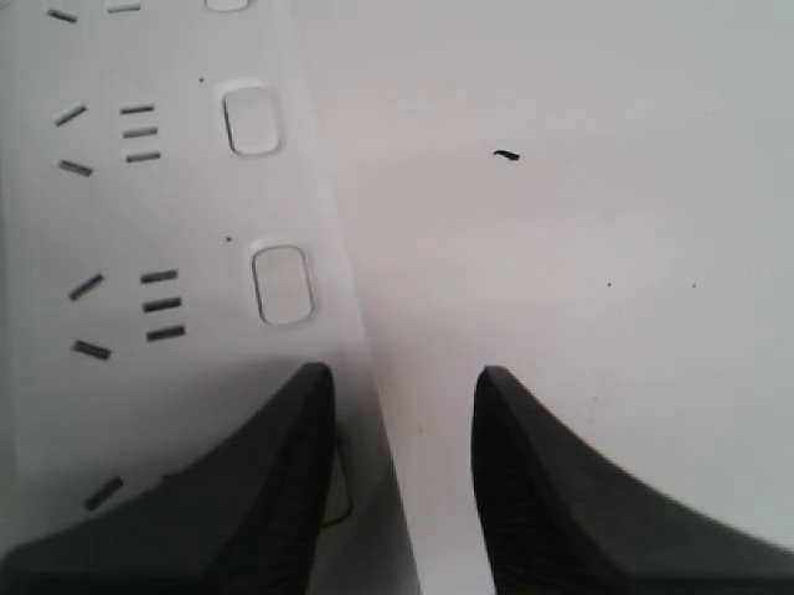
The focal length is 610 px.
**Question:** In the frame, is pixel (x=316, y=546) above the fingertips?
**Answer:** No.

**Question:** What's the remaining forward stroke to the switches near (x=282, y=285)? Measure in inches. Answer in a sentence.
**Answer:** Along where the gripper points, the separation between its tips and the switches near (x=282, y=285) is 1.0 in.

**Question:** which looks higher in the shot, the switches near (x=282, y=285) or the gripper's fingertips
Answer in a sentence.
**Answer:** The switches near (x=282, y=285) is higher in the shot.

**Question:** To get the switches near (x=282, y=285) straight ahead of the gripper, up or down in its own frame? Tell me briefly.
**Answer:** Move the gripper up.

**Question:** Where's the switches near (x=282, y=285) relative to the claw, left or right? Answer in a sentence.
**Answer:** In this image, the switches near (x=282, y=285) sits on the gripper's left.

